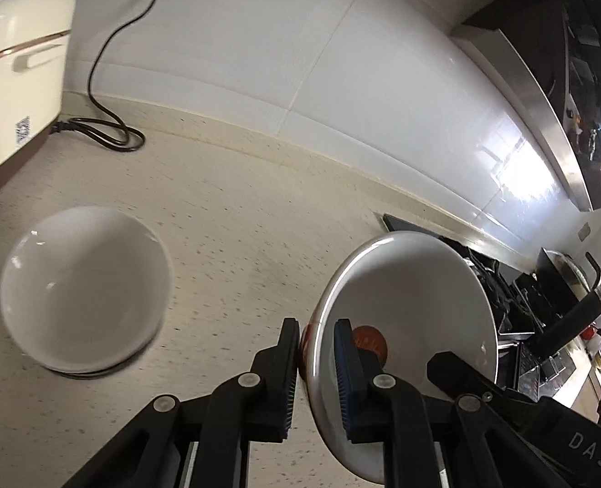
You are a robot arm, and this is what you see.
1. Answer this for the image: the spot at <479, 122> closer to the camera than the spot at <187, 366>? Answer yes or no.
no
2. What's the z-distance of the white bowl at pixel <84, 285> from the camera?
18.1 cm
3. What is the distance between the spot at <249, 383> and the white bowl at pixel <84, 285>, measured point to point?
19.6 cm
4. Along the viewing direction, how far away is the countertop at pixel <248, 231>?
32.6 cm
